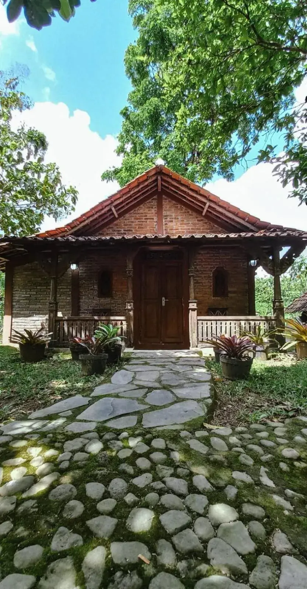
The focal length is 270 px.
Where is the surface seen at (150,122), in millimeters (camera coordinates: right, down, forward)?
(-155, -9029, 14016)

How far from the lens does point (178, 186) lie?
7945mm

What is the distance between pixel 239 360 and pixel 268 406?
0.96 metres

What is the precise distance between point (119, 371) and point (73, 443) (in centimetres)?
217

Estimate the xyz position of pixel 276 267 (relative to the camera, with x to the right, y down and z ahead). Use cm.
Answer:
(302, -66, 655)

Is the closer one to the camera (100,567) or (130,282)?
(100,567)

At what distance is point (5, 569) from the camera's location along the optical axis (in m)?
1.05

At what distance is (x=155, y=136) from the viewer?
14297 mm

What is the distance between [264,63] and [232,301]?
5.39 meters

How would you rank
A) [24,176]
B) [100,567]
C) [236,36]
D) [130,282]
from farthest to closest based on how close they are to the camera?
[24,176]
[130,282]
[236,36]
[100,567]

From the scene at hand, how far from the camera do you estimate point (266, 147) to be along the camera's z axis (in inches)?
145

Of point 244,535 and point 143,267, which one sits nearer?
point 244,535

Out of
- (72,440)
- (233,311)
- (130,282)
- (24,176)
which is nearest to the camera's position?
(72,440)

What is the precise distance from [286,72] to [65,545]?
5.28 metres

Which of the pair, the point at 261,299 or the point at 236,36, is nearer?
the point at 236,36

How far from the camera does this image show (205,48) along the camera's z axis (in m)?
3.64

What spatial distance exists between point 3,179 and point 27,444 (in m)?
10.5

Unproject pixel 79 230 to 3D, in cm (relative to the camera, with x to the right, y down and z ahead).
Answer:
(-222, -192, 805)

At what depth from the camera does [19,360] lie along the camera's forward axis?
5.76 meters

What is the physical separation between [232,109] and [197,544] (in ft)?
17.0

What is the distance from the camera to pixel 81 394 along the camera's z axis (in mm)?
3215

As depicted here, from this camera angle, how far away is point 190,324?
6.34 meters

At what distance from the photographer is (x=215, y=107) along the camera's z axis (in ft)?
17.4
